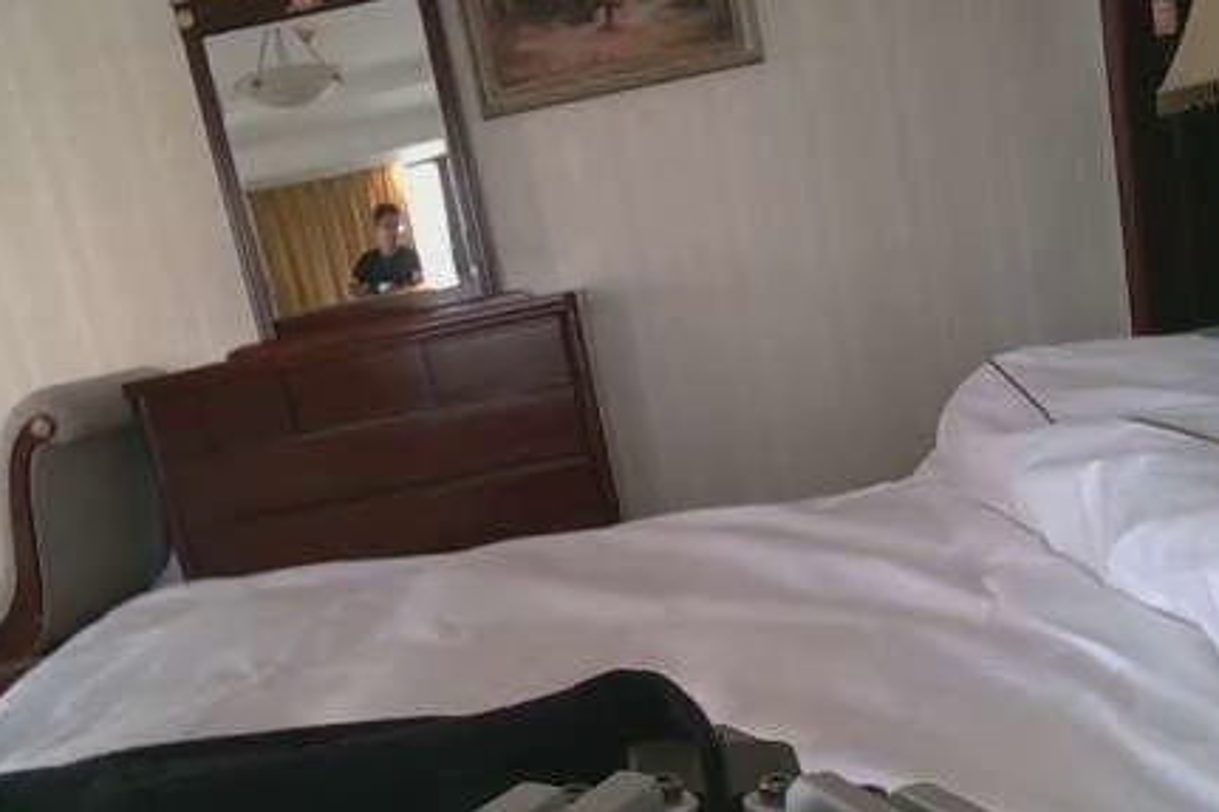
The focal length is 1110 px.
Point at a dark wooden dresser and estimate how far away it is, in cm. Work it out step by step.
Location: (371, 434)
Endpoints: (158, 469), (596, 396)
Apparent size = sqrt((596 - 158)^2 + (469 - 396)^2) = 444 px
Actual size ≈ 113.7 cm
Distance from the camera = focal length * actual size / apparent size = 1110 * 113.7 / 444 = 284.2 cm
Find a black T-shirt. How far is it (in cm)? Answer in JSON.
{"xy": [377, 273], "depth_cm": 315.1}
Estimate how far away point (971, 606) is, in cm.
84.5
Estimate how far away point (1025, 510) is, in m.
0.980
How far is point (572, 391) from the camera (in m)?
2.793
